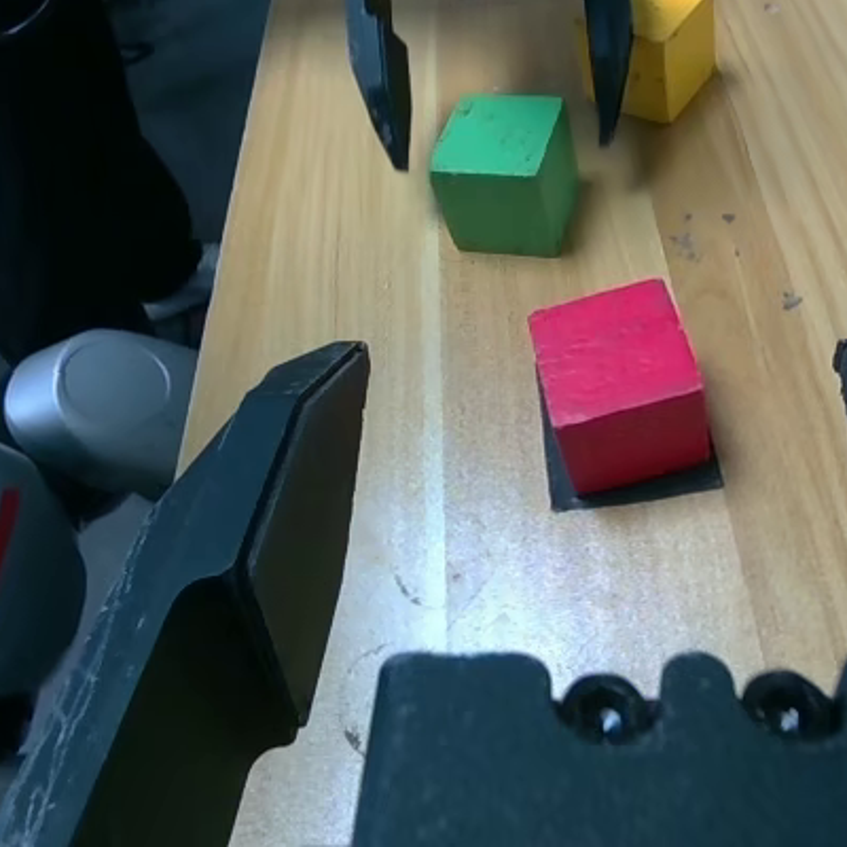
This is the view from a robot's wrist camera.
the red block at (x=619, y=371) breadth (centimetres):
4
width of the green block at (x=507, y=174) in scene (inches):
2
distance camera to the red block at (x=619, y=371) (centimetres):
22
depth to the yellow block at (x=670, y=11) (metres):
0.31
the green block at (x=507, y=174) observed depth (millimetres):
279
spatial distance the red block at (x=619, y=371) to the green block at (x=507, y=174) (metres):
0.09
